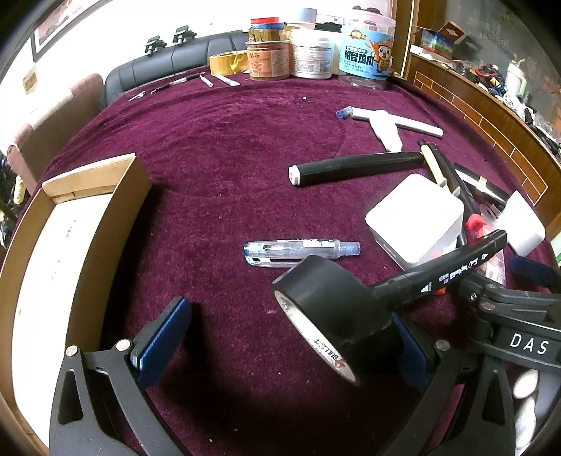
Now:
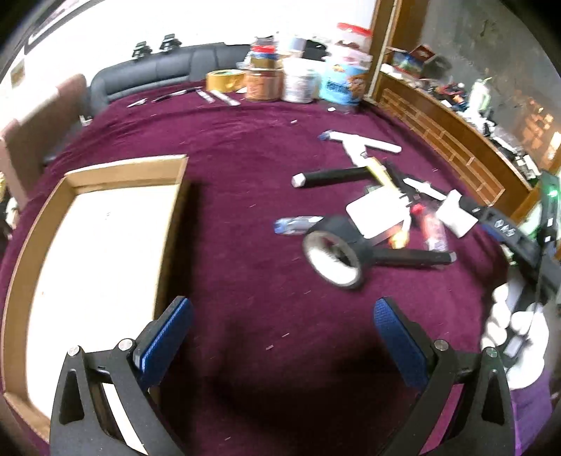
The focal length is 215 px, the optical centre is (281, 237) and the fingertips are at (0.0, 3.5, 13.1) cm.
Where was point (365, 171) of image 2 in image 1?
[400, 158]
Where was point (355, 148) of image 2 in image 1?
[384, 126]
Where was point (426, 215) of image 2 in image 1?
[485, 228]
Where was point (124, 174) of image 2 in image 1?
[84, 181]
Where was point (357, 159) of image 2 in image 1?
[388, 141]
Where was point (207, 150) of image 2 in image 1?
[187, 139]
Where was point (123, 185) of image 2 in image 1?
[88, 193]
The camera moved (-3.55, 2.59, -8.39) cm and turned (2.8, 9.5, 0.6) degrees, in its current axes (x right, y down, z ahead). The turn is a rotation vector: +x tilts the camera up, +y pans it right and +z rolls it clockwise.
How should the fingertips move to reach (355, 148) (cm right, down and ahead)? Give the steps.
In image 1: (384, 126)
Lens distortion: too large to triangulate
Depth ≈ 29.8 cm
Right of the camera ≈ 11.3 cm
Down from the camera ≈ -13.7 cm
From the fingertips = (right, down, depth) − fingertips = (11.3, -13.7, 29.8) − (0.0, 3.5, 13.1) = (11.3, -17.2, 16.7) cm
Would the fingertips close on that exact spot? no
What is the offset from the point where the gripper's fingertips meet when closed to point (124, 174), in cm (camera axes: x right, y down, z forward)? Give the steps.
In image 1: (84, 181)
Lens distortion: too large to triangulate
Depth ≈ 20.2 cm
Right of the camera ≈ -19.1 cm
Down from the camera ≈ -7.7 cm
From the fingertips = (right, down, depth) − fingertips = (-19.1, -7.7, 20.2) − (0.0, 3.5, 13.1) = (-19.1, -11.2, 7.1) cm
Would the fingertips close on that exact spot? no
